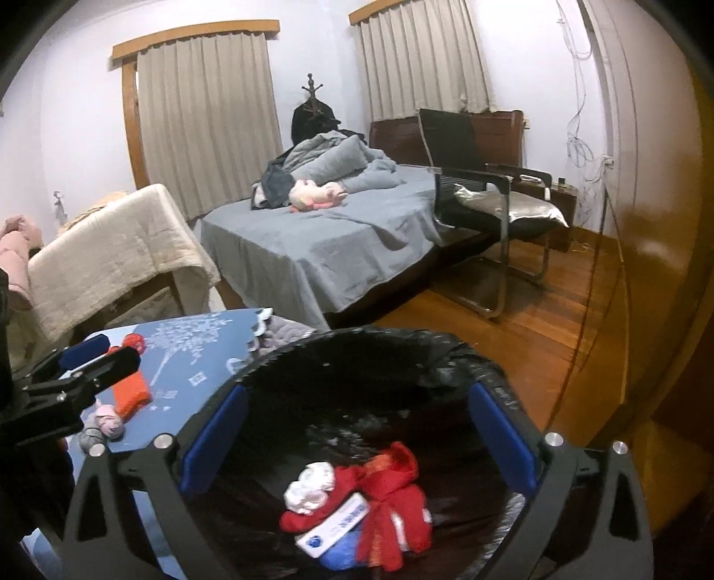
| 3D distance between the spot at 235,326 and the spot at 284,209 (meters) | 1.203 |
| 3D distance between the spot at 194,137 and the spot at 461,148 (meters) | 2.394 |
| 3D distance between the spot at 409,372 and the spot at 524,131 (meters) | 2.409 |
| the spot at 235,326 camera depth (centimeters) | 43.2 |
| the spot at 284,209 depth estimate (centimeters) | 146.2 |
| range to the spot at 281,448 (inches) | 12.4 |
